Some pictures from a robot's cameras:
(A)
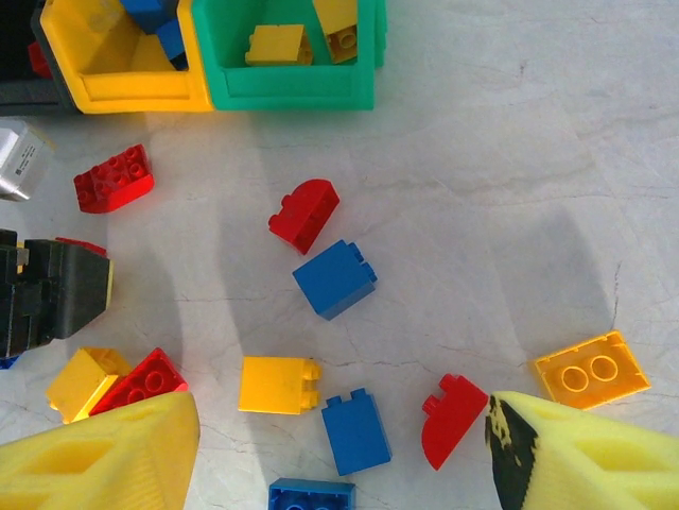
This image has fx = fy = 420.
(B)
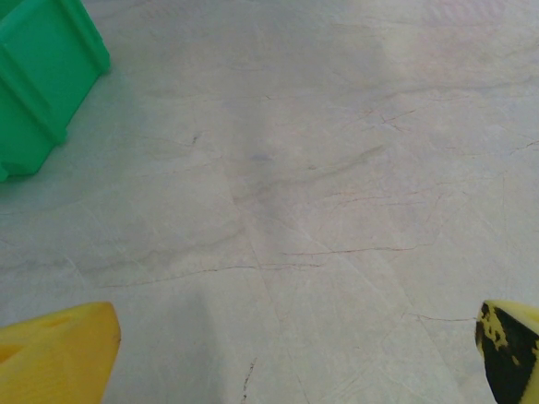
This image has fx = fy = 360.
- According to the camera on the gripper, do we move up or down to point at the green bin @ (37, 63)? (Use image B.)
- Up
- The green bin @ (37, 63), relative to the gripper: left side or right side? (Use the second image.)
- Left
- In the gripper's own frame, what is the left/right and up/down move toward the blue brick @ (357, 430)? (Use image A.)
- Right 11 mm, then down 127 mm
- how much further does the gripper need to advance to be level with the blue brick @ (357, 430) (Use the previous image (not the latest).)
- 106 mm
